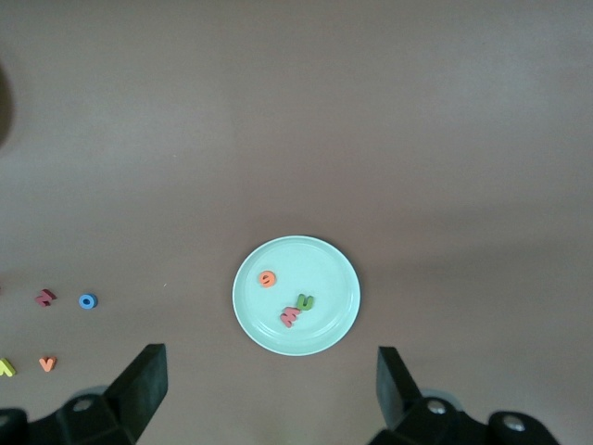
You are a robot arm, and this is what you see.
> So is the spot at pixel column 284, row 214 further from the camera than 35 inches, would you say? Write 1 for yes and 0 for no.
0
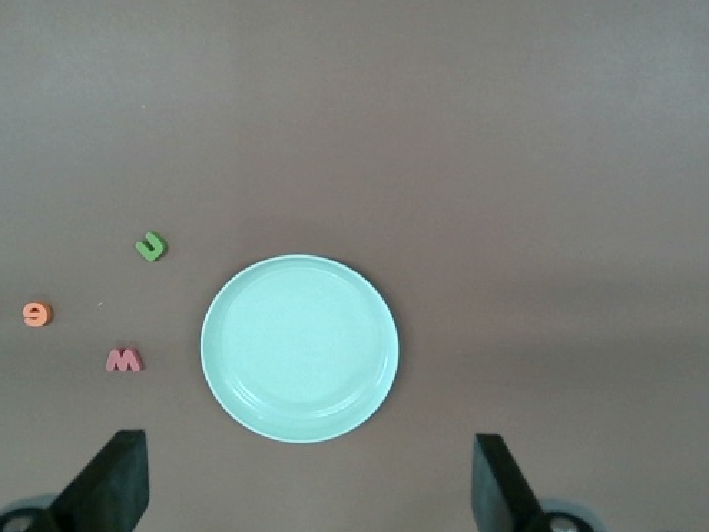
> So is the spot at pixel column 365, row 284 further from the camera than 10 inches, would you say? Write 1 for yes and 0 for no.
1
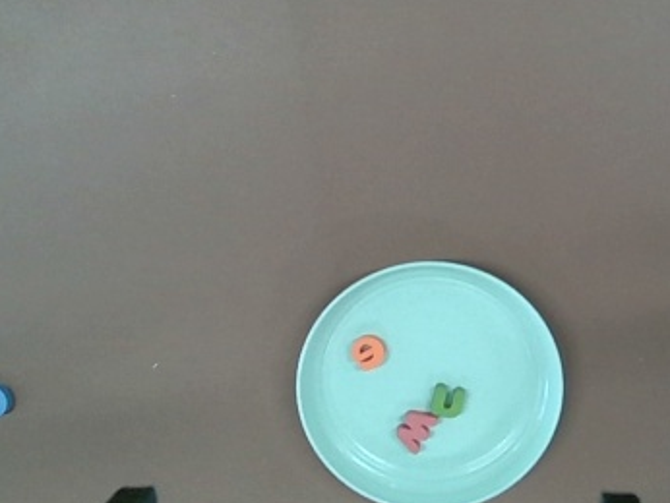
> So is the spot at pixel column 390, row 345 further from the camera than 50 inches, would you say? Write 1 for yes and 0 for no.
0
